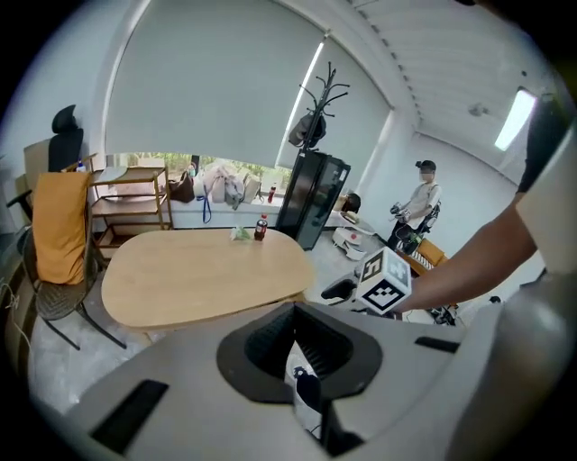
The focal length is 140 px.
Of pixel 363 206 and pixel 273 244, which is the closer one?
pixel 273 244

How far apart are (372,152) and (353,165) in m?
0.562

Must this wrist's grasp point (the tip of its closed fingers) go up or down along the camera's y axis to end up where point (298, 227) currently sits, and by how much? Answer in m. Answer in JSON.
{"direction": "up", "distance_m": 0.089}

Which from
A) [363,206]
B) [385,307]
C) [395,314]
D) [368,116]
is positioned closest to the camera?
[385,307]

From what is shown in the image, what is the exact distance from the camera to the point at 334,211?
2199 millimetres

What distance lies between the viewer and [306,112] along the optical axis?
3.958 ft

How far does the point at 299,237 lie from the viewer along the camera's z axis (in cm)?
139.7

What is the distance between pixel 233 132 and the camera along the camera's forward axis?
1.049 m

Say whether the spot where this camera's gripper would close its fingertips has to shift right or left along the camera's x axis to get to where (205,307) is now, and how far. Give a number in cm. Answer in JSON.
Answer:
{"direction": "left", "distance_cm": 29.1}

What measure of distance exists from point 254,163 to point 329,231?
63.28 inches

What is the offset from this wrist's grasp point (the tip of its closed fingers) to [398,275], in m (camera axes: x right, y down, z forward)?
(0.155, 0.013, 0.057)

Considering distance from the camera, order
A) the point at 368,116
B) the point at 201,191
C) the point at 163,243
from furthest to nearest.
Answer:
the point at 368,116
the point at 201,191
the point at 163,243

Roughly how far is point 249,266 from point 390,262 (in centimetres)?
55.3

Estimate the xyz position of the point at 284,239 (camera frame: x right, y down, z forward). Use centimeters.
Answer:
(-3.6, 5.9, 88.2)

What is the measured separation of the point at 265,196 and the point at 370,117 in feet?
6.568

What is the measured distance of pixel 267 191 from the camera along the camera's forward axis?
5.519 feet

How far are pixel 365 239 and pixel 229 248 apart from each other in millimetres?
2657

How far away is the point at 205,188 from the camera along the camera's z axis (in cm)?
109.1

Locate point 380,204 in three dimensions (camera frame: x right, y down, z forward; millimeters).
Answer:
(1652, -478, 2188)

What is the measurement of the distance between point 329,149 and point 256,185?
1.075m

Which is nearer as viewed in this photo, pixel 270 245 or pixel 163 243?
pixel 163 243

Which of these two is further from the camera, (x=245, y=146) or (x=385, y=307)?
(x=245, y=146)

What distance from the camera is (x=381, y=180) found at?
2.070 metres

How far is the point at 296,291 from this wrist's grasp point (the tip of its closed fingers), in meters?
0.508

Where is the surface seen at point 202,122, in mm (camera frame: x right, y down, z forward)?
(-757, -946, 866)

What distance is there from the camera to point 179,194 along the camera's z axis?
0.930 m

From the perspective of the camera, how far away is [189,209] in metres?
1.053
